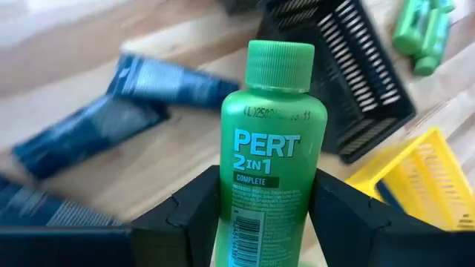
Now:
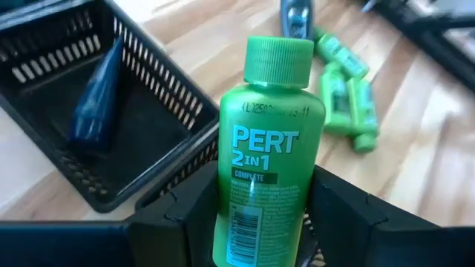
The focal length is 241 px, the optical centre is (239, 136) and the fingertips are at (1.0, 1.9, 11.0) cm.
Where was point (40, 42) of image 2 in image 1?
out of view
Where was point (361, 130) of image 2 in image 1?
[428, 52]
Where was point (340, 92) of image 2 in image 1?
[422, 12]
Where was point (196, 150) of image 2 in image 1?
out of view
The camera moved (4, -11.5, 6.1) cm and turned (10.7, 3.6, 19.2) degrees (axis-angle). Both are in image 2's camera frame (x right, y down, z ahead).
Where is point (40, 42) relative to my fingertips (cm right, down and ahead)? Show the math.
Same point in image 1: out of view, so can't triangulate
Depth by eye ~ 19.8 cm
Right of the camera ~ -16.5 cm
Down from the camera ~ -7.8 cm
Offset = (right, down, depth) - fingertips = (-16.5, -7.8, 19.8) - (1.0, 1.9, 11.0) = (-17.5, -9.7, 8.8) cm
Between the fingers? no
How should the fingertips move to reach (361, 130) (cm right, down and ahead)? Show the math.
Same point in image 1: (428, 52)
Lens distortion: small
Corrected for the turn = (428, 52) rotated by (-10.7, -3.6, -19.2) degrees = (367, 53)
Disparity in y = 53 - 130 = -77 px
Pixels from centre = 53 - 136 = -83 px
Depth = (focal length * move down - pixels from centre * move ahead) / disparity = (241 * (-11.5) - (-83) * 6.1) / (-77) = (-2771.5 - (-506.3)) / (-77) = -2265.2 / (-77) = 29.4 cm
Right of the camera ~ 15.1 cm
Down from the camera ~ -0.7 cm
Offset = (right, down, depth) - fingertips = (15.1, -0.7, 29.4) - (1.0, 1.9, 11.0) = (14.1, -2.6, 18.4) cm
Between the fingers? no
